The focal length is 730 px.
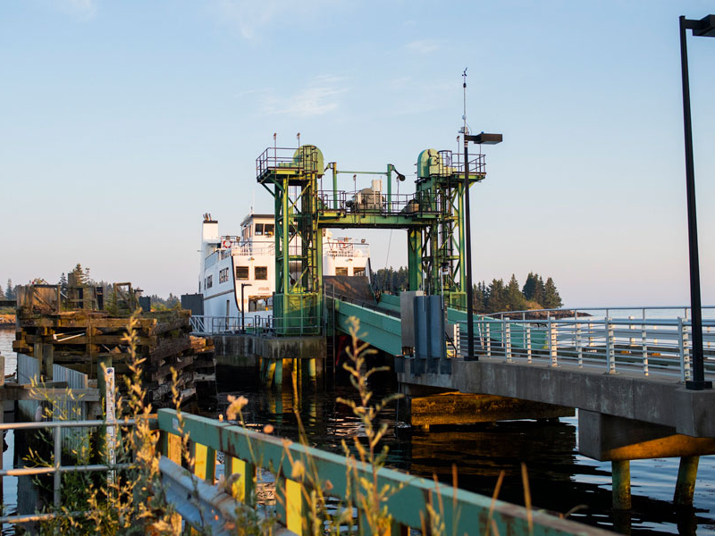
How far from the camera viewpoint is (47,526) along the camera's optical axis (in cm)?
566

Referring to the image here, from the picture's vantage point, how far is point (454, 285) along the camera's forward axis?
3709 cm

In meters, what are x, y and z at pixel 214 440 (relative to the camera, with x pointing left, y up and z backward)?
(0.93, -1.13, -4.77)

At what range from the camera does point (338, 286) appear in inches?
1611

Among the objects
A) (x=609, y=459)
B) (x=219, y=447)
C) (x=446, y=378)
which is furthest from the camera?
(x=446, y=378)

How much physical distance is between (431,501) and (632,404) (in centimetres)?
1084

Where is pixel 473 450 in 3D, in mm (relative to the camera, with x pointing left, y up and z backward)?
(-2953, -4672, -18891)

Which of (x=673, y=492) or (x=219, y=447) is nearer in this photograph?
(x=219, y=447)

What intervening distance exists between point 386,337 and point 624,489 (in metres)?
14.1

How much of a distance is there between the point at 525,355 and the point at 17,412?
15.6 meters

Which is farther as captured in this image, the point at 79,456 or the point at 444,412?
the point at 444,412

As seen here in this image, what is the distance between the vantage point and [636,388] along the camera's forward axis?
12531mm

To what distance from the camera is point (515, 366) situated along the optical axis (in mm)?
16678

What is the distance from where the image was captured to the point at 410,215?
35.5m

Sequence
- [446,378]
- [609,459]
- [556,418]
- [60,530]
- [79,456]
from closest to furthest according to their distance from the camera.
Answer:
[60,530] < [79,456] < [609,459] < [446,378] < [556,418]

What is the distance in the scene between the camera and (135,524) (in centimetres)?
525

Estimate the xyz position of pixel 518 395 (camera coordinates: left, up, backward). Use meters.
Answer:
(-3.62, -2.87, -16.66)

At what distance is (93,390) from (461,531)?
1157 cm

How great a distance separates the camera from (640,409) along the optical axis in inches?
490

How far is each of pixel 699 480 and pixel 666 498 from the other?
2.31 m

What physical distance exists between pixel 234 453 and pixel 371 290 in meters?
37.6

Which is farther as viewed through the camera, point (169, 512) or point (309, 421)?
point (309, 421)

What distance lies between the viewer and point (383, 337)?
26962 mm
